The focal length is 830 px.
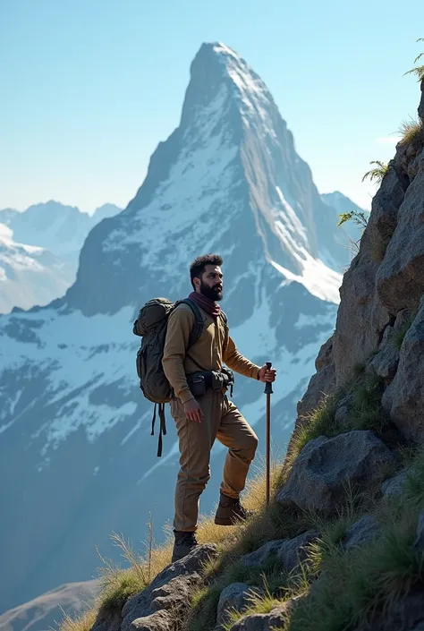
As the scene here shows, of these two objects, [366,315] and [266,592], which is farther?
[366,315]

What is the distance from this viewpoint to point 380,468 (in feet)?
22.5

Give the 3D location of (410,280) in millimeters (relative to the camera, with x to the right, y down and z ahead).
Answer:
(1992, -351, 8352)

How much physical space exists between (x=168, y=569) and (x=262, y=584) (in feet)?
6.10

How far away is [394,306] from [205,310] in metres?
1.99

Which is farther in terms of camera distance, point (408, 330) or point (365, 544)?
point (408, 330)

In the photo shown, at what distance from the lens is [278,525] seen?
294 inches

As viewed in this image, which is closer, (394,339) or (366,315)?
(394,339)

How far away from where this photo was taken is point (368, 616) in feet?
13.7

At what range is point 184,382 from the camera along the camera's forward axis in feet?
27.0

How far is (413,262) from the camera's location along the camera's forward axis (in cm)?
823

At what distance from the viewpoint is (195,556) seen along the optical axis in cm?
784

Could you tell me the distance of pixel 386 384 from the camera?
7.91 meters

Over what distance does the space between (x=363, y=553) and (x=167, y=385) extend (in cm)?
421

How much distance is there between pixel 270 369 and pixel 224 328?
77 cm

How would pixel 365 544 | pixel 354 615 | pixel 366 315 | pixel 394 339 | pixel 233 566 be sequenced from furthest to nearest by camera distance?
pixel 366 315, pixel 394 339, pixel 233 566, pixel 365 544, pixel 354 615

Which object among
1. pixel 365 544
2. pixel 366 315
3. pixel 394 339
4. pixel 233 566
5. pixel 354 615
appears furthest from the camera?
pixel 366 315

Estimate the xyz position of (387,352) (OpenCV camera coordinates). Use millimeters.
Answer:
(1727, 360, 8164)

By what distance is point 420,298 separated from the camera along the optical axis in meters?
8.00

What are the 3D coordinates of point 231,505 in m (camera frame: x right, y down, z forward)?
(0.21, 2.06, 9.01)

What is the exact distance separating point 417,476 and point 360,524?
64cm

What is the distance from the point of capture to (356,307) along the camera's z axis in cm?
1027

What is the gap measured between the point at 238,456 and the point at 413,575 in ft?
16.2
